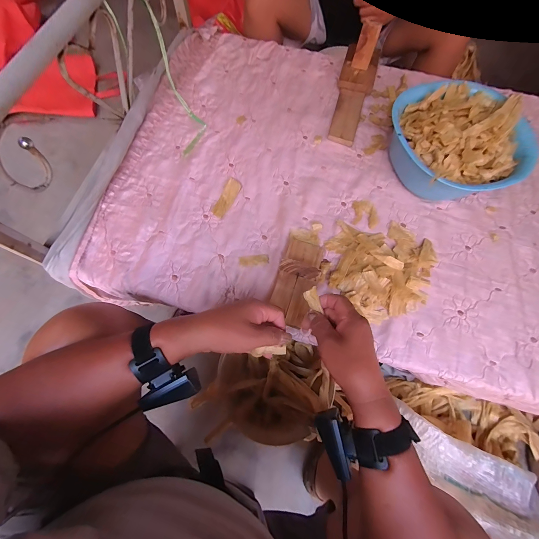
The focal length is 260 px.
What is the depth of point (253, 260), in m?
0.51
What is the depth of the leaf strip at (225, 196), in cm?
55.6
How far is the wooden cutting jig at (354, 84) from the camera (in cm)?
62.0
